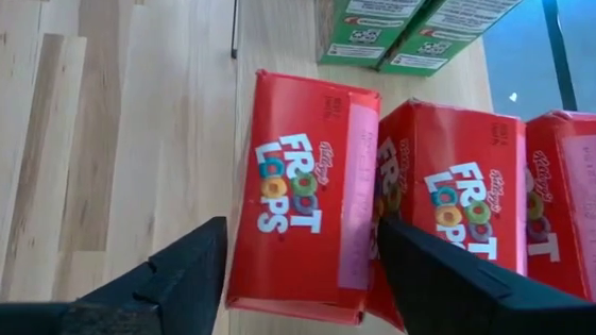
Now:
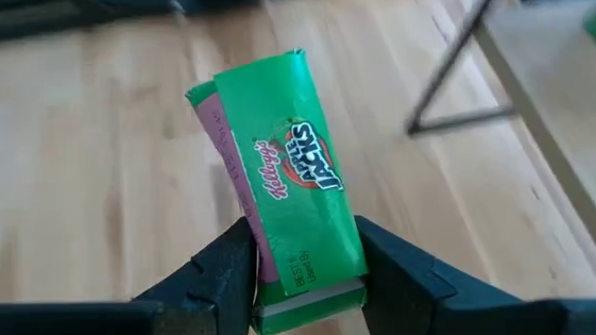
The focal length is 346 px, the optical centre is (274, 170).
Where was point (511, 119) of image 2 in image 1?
[322, 67]
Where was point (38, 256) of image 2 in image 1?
out of view
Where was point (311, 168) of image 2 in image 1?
moved
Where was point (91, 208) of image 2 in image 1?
out of view
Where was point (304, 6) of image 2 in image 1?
out of view
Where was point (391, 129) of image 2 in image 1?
[218, 47]
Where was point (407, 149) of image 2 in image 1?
[225, 67]
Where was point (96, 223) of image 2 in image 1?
out of view
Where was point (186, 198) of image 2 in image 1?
[12, 54]
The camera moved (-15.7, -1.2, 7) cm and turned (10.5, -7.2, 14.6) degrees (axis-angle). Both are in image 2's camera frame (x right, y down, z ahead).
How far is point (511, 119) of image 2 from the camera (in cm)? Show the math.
Same point in image 1: (322, 67)
Lens distortion: small
Corrected for the turn = (322, 67) rotated by (-10.5, 7.2, -14.6) degrees = (345, 117)
Shift in x = 345 - 511 = -166 px
Pixels from centre = 345 - 274 = 71 px
Depth = (focal length * move right - pixels from centre * move ahead) / shift = (346 * (-15.7) - 71 * 7) / (-166) = (-5432.2 - 497) / (-166) = -5929.2 / (-166) = 35.7 cm
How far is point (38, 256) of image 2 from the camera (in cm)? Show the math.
Same point in image 1: out of view, so can't triangulate
Estimated depth ~ 31.5 cm
